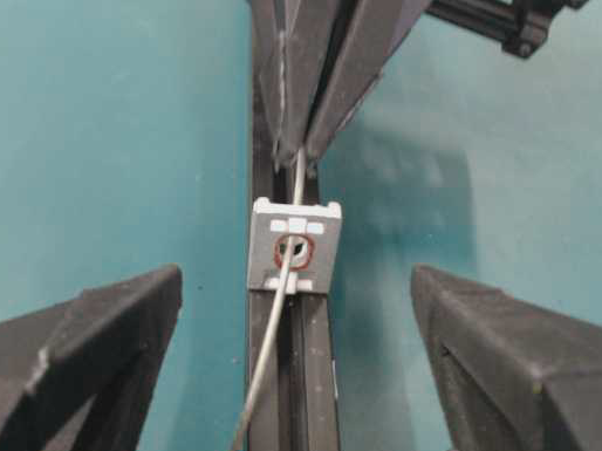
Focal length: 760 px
I need to know which of the surface at <187, 318> and the surface at <187, 155> is farther from the camera.

The surface at <187, 155>.

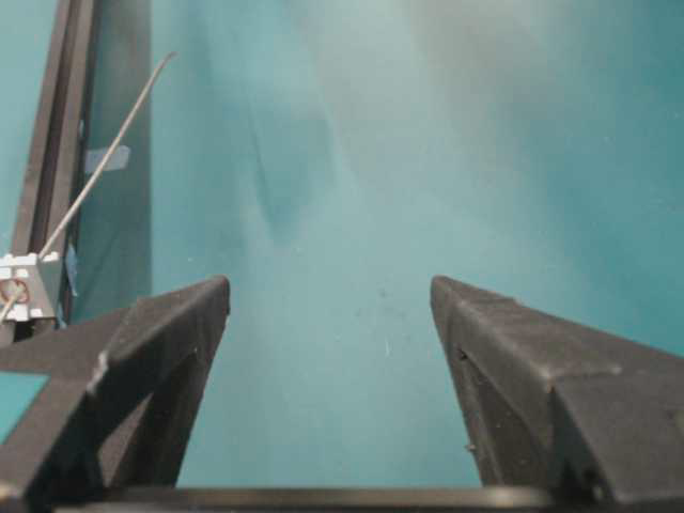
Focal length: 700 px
I need to know which of the surface at <627, 390> and the surface at <239, 405> is farther from the camera.

The surface at <239, 405>.

